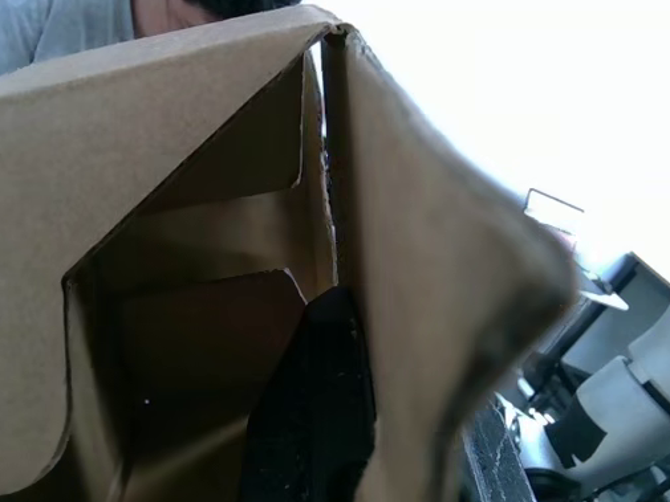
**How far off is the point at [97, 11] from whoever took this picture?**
74.2 centimetres

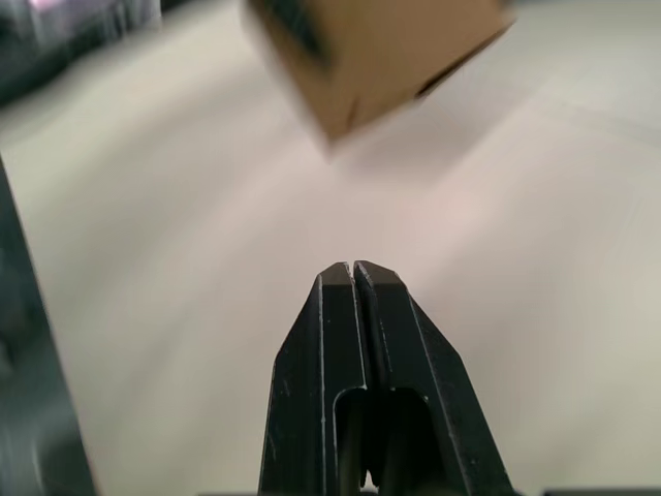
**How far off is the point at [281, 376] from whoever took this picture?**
6.2 centimetres

